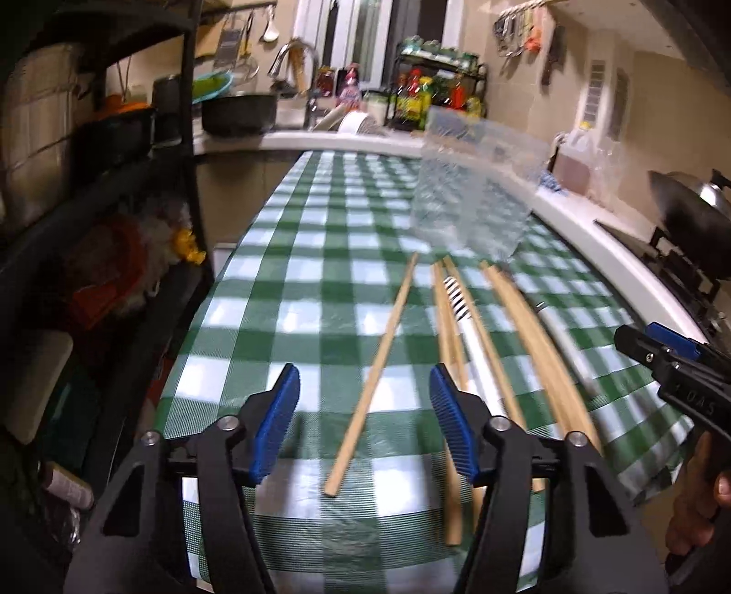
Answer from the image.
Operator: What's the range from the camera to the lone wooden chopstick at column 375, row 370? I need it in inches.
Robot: 6.7 inches
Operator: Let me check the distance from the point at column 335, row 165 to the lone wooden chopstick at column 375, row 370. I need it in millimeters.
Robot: 529 millimeters
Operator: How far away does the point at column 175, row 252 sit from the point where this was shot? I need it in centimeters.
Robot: 72.2 centimeters
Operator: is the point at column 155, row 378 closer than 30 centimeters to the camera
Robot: no
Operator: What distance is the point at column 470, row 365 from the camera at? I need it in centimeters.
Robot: 18.1 centimeters
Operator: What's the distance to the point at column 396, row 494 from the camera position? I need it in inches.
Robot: 4.4 inches
